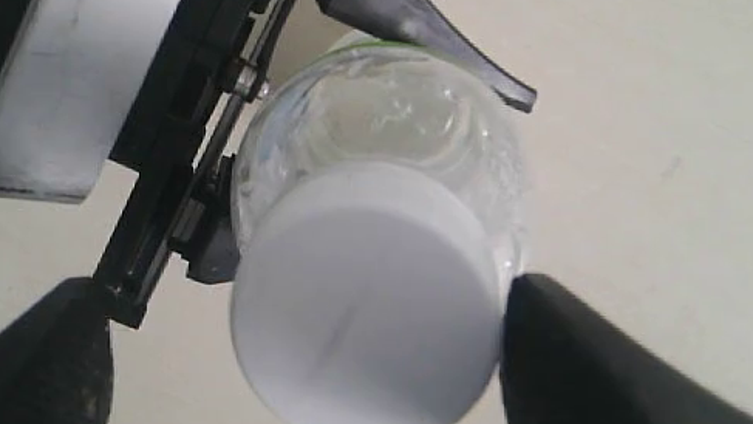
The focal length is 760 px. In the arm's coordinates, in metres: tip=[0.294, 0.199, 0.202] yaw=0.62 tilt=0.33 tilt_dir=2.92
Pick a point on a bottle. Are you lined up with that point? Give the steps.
Bottle: pixel (381, 184)
Where the gripper would land: (310, 334)
Gap right in the picture ≈ 0.010 m
Gap up in the picture ≈ 0.025 m
Picture right, in the arm's axes = (cos(yaw), sin(yaw)) = (cos(0.62), sin(0.62)) = (0.814, 0.581)
Picture up, in the arm's axes = (-sin(yaw), cos(yaw)) = (-0.581, 0.814)
Move = gap right · picture right + gap up · picture up = 0.010 · (0.814, 0.581) + 0.025 · (-0.581, 0.814) = (-0.006, 0.026) m
New position = tip + move = (0.294, 0.199) + (-0.006, 0.026) = (0.288, 0.225) m
Distance to move = √((-0.006)² + 0.026²) = 0.027 m
Lined up (within 0.02 m)? 0.027 ≥ 0.02, so no
